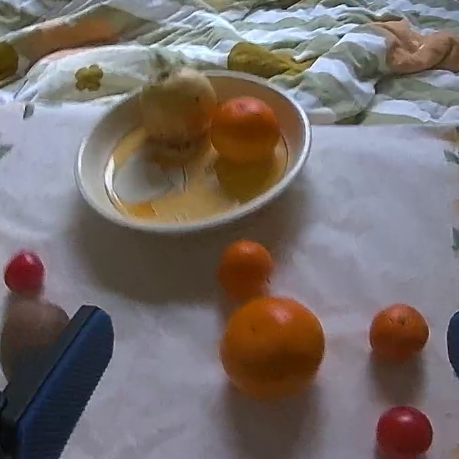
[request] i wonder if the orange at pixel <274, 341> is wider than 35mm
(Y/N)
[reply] Y
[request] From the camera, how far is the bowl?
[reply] The depth is 379mm.
